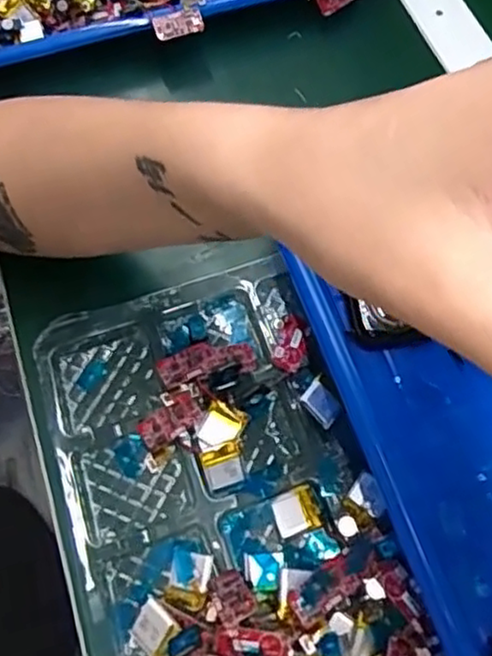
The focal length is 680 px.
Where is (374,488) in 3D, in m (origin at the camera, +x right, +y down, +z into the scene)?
(0.058, 0.071, 0.329)

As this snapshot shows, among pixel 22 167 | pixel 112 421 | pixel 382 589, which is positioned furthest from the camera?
pixel 112 421

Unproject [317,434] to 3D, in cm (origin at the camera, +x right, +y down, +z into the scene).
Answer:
(3.4, 4.8, 33.6)

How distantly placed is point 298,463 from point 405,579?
2.53 inches

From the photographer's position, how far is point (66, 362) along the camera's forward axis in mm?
350

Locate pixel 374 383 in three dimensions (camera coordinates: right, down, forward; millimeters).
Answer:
(61, 25, 334)

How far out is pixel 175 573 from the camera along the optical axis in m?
0.32

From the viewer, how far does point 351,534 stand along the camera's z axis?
0.31 meters

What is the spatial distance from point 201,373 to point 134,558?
0.281 ft

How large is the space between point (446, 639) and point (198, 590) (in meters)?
0.10

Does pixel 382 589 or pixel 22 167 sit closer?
pixel 22 167

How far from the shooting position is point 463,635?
0.30 meters

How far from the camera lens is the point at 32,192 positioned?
0.27 meters

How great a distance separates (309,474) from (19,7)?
33.2cm

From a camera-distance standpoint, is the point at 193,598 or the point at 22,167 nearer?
the point at 22,167

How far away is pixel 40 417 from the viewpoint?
33.1 centimetres

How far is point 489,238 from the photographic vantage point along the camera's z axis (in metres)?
0.14

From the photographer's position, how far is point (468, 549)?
31.7 cm

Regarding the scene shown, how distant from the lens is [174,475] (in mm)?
336

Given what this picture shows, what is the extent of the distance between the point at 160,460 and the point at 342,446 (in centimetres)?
8.5

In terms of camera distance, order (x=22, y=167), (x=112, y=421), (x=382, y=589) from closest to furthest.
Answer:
(x=22, y=167)
(x=382, y=589)
(x=112, y=421)
